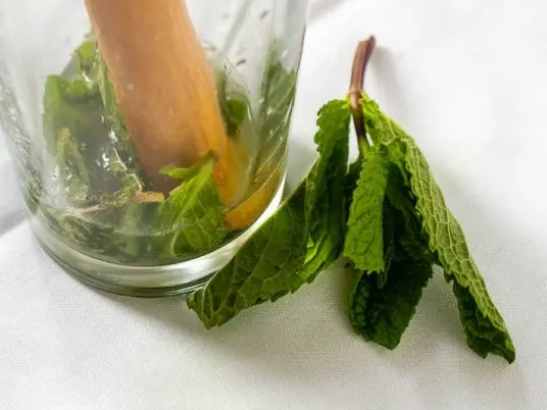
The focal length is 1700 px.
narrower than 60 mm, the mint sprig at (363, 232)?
Yep.
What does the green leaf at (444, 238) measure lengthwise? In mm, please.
67 mm.
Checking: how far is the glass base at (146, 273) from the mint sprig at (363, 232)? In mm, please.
50 mm.
